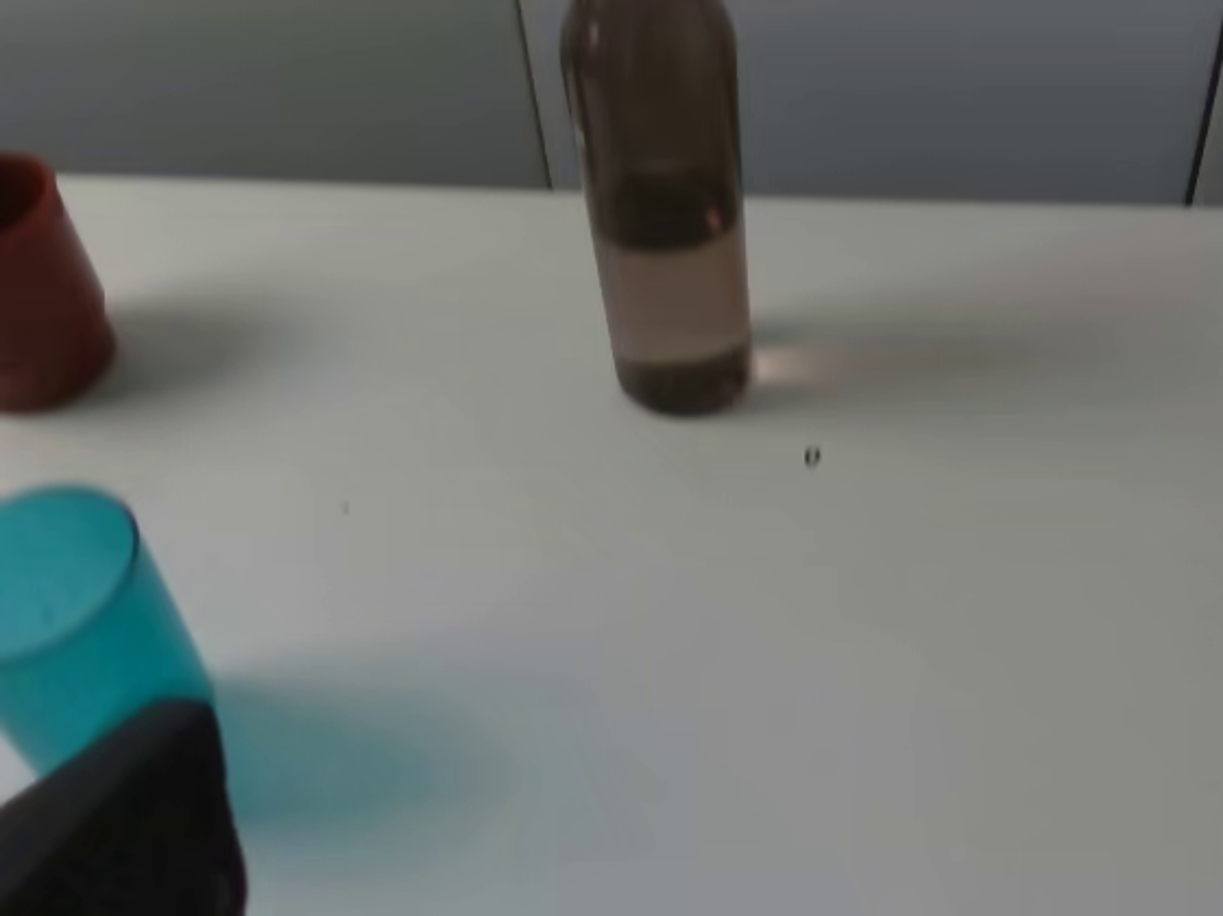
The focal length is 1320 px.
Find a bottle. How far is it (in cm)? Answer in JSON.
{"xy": [646, 33], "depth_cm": 46.1}
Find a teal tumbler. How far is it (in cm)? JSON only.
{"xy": [94, 637], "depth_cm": 38.3}
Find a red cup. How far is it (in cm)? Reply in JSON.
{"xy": [55, 328], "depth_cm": 59.4}
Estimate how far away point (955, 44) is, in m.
0.762
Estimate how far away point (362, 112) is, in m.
0.861
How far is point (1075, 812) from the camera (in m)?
0.441
